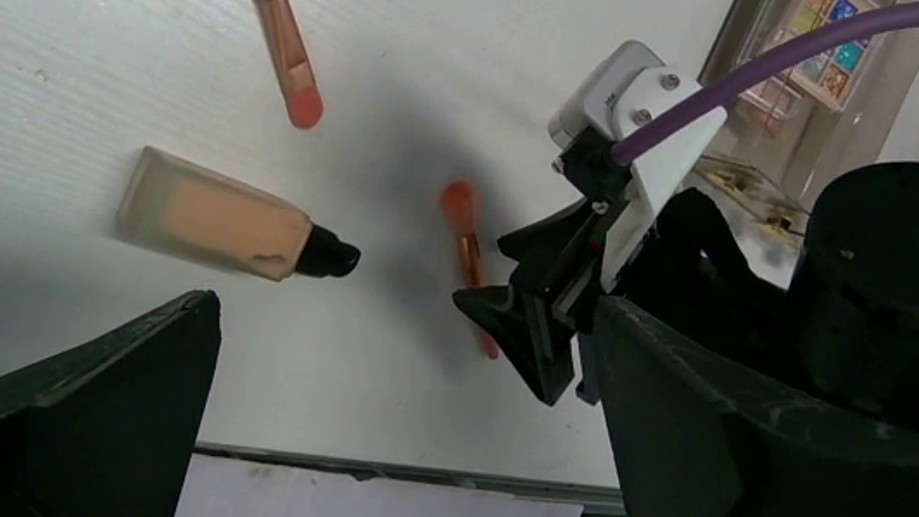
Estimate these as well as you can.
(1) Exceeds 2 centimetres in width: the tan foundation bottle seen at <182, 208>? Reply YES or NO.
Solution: YES.
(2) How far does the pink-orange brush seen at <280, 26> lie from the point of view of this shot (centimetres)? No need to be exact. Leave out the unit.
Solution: 28
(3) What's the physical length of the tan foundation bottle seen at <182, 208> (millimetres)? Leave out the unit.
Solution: 100
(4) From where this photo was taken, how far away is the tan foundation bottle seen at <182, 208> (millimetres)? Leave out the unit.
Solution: 253
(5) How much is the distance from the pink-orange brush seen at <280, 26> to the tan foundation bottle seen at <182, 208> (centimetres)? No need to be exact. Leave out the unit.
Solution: 9
